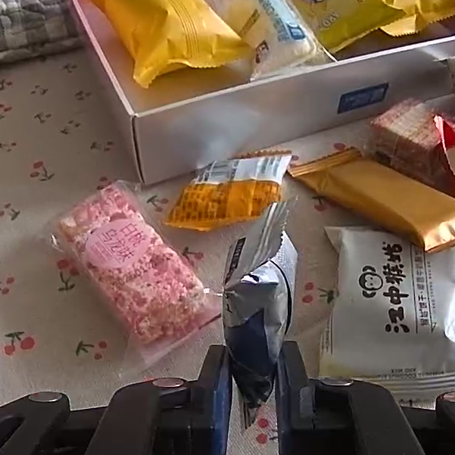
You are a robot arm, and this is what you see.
Putting the white monkey-print packet located at (398, 304) into the spot the orange packet located at (228, 191) currently occupies means moving it which way in the image, right or left?
Answer:
Left
Looking from the bottom of the picture upward, is the orange packet located at (228, 191) seen earlier than the pink bar located at (129, 266)?
Answer:
No
Facing the camera, which way do I nudge the small silver-and-blue truffle chocolate packet located at (258, 304) so it gets nearer the gold bar located at (394, 206), my right or left?
Answer:
Left
Say the gold bar located at (394, 206) is blown leftward. Does it drift toward the middle or the edge of the image?
Answer:
The middle
To make space for a caption beside the orange packet located at (228, 191), away from the pink bar located at (129, 266), should the image be padded on the left or right edge?
Answer:
Right
Looking from the bottom of the picture upward, is the pink bar located at (129, 266) seen later than the orange packet located at (228, 191)?
Answer:
No
